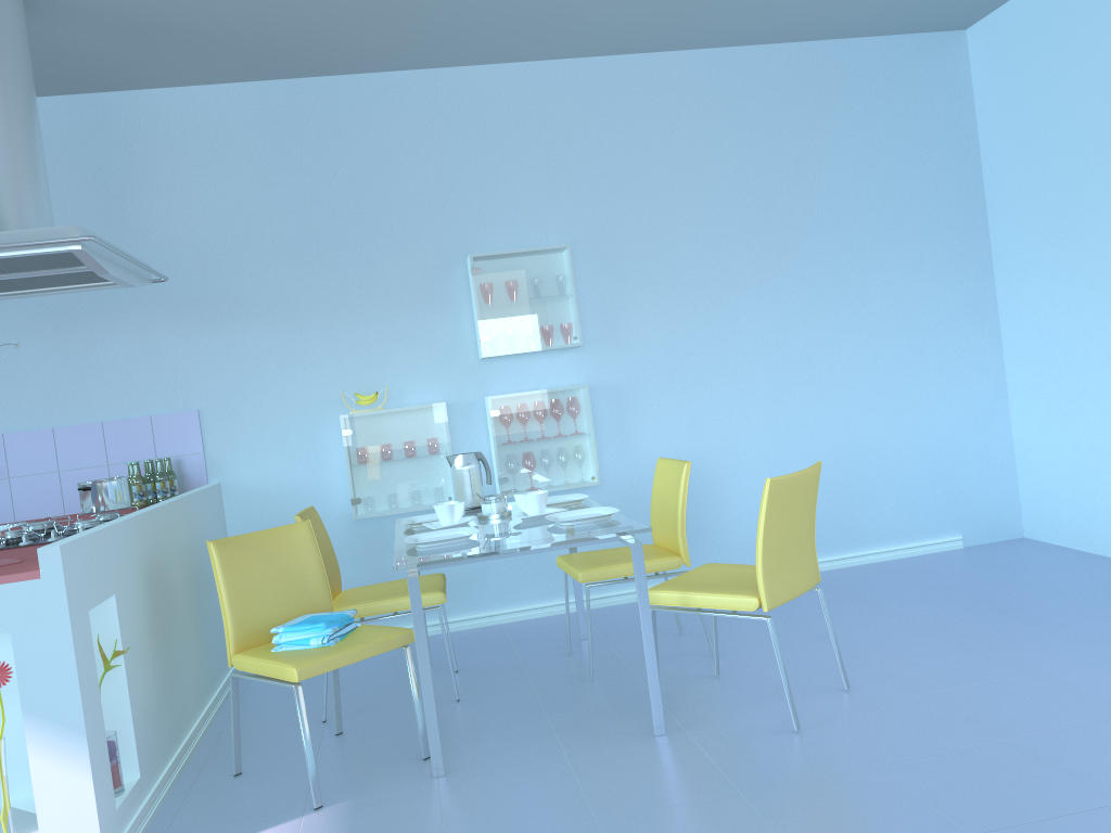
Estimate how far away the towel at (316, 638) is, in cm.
280.0
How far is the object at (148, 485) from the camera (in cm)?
396.6
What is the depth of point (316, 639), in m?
2.786
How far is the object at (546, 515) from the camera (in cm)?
325.7
